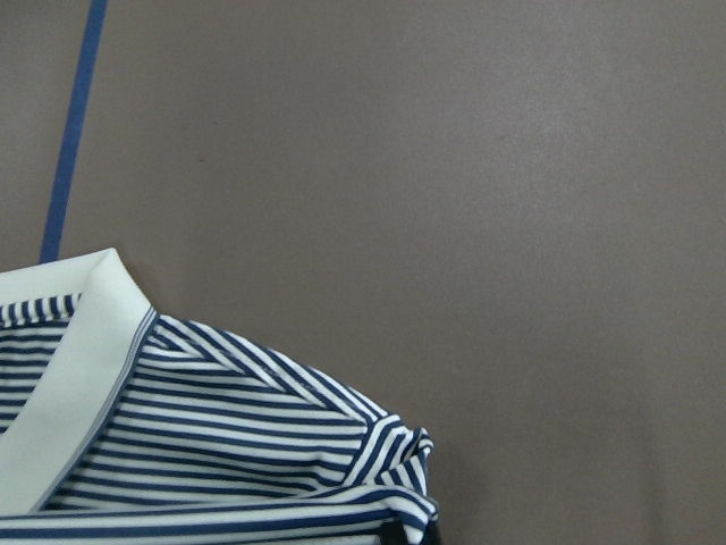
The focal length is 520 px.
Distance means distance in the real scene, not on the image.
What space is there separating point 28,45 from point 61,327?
0.166 metres

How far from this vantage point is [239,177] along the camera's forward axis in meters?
0.265

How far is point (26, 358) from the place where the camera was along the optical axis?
0.821ft

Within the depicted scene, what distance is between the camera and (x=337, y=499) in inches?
7.29

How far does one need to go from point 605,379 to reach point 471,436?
6.3 centimetres

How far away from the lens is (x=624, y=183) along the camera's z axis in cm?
24.6

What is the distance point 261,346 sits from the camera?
24.2cm

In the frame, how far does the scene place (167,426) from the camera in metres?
0.238

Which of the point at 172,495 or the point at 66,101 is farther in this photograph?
the point at 66,101

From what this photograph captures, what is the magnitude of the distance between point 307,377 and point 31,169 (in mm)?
186

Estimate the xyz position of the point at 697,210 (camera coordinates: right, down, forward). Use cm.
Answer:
(15.3, -2.8, 24.0)

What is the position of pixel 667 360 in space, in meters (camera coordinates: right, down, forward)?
(0.131, 0.039, 0.227)

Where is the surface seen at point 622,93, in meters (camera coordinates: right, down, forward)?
(0.126, -0.087, 0.256)

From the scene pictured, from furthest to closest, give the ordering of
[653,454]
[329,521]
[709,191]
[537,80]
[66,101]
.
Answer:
1. [66,101]
2. [537,80]
3. [709,191]
4. [653,454]
5. [329,521]

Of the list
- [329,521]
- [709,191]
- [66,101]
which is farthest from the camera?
[66,101]

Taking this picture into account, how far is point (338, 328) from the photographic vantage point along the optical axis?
0.243m

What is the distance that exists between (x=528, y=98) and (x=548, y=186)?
48 millimetres

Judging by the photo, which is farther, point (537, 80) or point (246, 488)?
point (537, 80)

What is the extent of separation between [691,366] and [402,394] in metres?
0.125

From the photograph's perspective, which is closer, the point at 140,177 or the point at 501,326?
the point at 501,326

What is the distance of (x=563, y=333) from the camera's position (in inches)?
9.20

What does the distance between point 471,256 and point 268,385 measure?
0.363 ft

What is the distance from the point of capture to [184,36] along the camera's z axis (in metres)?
0.286
